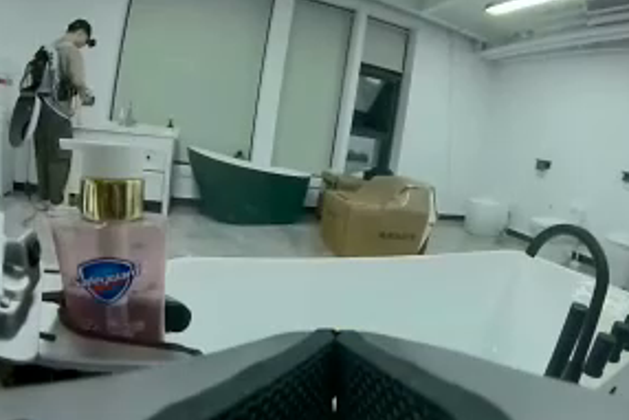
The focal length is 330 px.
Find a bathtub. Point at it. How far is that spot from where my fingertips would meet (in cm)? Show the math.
Where the fingertips would meet: at (317, 330), depth ≈ 10.7 cm
Bathtub: at (236, 190), depth ≈ 300.8 cm
Ahead = object depth - fingertip depth = 300.8 - 10.7 = 290.1 cm
Right of the fingertips ≈ -94.1 cm
Down from the fingertips ≈ 9.3 cm
Distance = sqrt(ahead^2 + right^2 + down^2) = sqrt(290.1^2 + (-94.1)^2 + 9.3^2) = 305.1 cm
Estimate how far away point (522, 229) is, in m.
4.066
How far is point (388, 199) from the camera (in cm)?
277.3
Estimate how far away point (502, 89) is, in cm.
448.4
